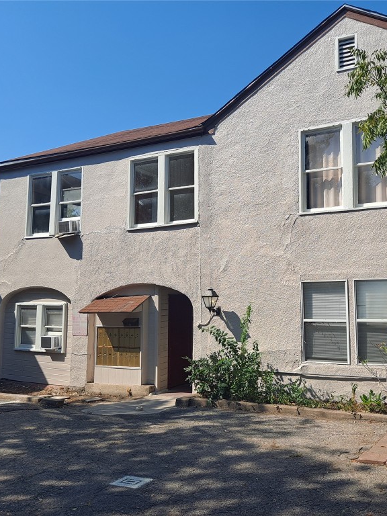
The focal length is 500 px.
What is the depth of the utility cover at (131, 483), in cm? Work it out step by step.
Edge pixels: (109, 484), (152, 479)
Actual size ≈ 41.1 cm
Apparent size = √((152 − 109)² + (484 − 479)²) = 43 px
Depth = focal length × actual size / apparent size = 500 × 41.1 / 43 = 477.9 cm
